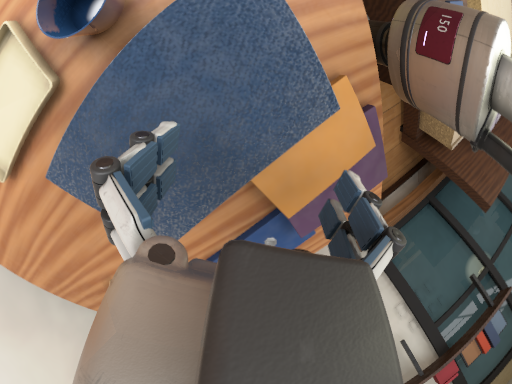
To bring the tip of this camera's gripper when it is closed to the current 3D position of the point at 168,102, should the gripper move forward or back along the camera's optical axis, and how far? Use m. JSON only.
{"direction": "forward", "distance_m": 0.044}

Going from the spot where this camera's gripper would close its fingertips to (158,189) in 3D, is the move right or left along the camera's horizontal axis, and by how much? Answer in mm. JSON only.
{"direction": "left", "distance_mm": 65}

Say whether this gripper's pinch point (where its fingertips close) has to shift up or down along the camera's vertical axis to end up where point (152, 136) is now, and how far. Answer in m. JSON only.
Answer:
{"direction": "up", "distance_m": 0.017}

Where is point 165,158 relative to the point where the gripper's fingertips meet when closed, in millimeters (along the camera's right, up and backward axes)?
(-57, 7, 31)

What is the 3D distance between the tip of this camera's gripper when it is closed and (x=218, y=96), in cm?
11.7

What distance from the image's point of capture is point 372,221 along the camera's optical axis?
10.0 cm

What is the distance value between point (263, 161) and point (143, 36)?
219mm

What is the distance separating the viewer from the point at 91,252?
387mm

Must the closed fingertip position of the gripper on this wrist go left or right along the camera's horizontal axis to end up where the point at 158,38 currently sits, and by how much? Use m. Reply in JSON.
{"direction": "left", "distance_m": 0.095}

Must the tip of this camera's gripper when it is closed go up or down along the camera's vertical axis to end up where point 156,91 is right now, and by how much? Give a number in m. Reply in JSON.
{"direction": "up", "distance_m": 0.091}

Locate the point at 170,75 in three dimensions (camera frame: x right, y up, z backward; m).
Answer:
(-0.087, 0.119, -0.175)

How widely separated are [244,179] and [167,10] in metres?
0.238

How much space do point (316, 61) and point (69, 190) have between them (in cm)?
36.5

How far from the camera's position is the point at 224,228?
0.490 m

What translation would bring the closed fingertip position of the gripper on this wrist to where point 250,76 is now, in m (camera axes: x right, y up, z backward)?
(-0.007, 0.115, -0.056)

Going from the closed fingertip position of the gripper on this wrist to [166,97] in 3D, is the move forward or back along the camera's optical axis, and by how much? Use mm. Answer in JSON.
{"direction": "forward", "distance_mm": 39}

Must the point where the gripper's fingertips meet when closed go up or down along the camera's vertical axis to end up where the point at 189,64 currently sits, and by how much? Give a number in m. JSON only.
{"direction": "up", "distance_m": 0.116}

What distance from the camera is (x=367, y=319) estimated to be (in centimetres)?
2.6

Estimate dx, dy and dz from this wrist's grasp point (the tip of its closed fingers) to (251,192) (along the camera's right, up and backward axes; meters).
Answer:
(-0.011, -0.014, -0.296)

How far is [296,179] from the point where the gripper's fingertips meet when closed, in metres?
0.257
